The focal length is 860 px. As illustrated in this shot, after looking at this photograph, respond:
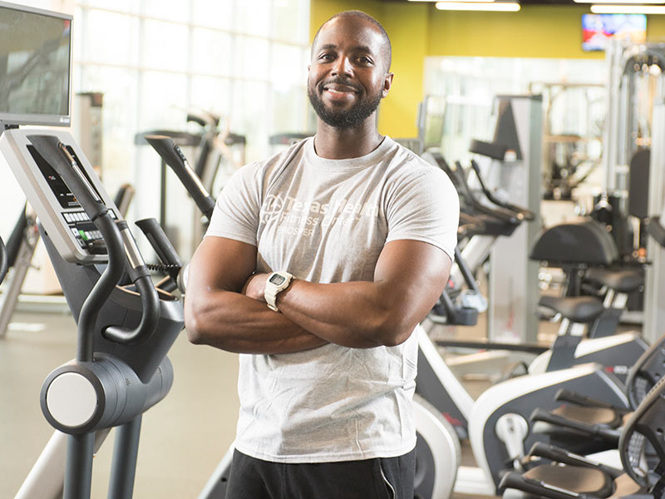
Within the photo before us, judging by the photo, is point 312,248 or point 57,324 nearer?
point 312,248

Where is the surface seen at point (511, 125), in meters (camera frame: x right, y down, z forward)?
(1.21, -0.84, 5.82)

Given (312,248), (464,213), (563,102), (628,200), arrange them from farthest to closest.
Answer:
(563,102), (628,200), (464,213), (312,248)

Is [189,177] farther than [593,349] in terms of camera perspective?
No

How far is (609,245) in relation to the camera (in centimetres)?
454

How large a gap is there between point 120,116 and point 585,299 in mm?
6845

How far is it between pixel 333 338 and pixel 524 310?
15.3ft

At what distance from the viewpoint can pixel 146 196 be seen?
391 inches

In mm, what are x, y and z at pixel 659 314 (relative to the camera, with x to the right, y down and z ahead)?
(1996, 398, 5266)

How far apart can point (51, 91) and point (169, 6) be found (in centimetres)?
871

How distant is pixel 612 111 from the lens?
7273mm

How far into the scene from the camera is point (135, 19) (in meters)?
9.68

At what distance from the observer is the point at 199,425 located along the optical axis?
4340 millimetres

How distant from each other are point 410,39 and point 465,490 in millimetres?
11800

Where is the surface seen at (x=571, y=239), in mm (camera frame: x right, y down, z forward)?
(1239, -54, 4473)

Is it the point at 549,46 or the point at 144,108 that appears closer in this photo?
the point at 144,108

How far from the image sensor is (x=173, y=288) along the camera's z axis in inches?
95.0

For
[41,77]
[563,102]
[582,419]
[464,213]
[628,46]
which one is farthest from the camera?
[563,102]

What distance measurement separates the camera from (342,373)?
145 cm

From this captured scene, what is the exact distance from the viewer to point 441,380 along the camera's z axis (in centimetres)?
369

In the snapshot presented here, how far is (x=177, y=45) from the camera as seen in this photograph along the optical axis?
1045 cm

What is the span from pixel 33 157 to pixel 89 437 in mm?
643

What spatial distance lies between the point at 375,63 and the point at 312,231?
0.32m
